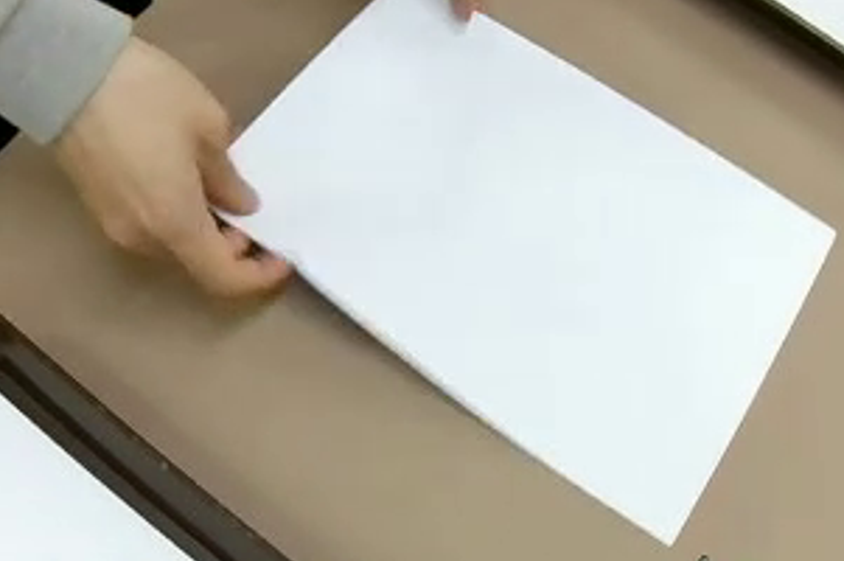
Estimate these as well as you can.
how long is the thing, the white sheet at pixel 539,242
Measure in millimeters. That's around 307 mm.
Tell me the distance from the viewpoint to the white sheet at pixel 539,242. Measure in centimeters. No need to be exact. Around 53 cm.
